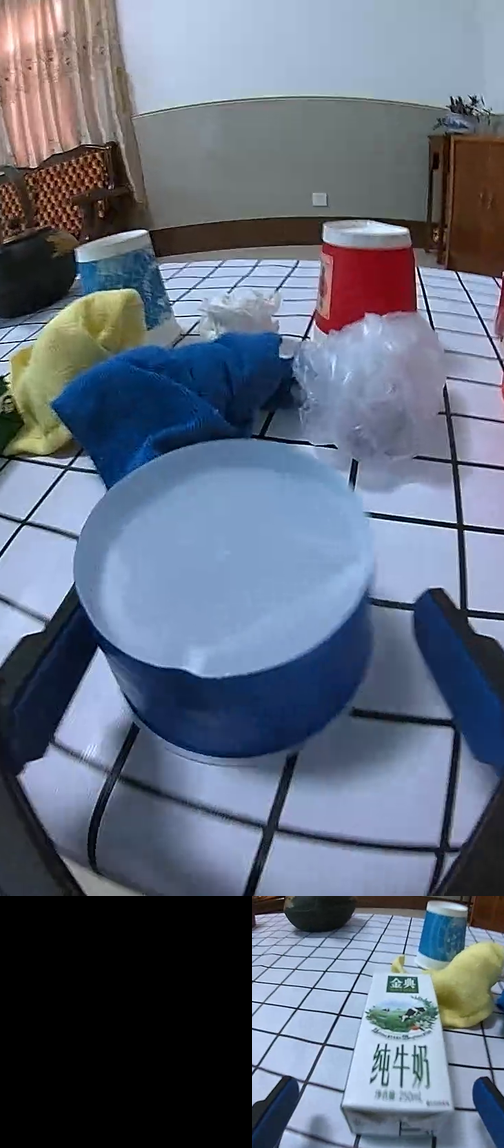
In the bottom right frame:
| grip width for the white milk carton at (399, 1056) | 5.1 centimetres |
